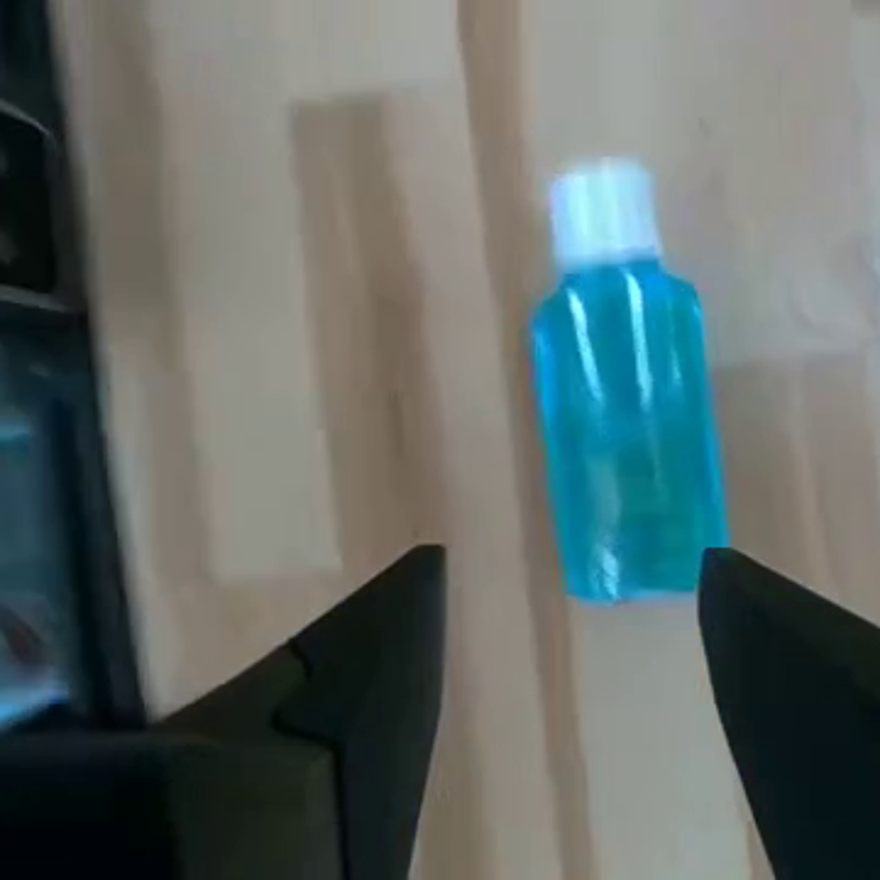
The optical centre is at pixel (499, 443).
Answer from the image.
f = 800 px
> Output the position of the small teal bottle minus the position of the fingertips, along camera axes x right, y up, z backward, in inches.
(0.6, 1.0, -2.1)
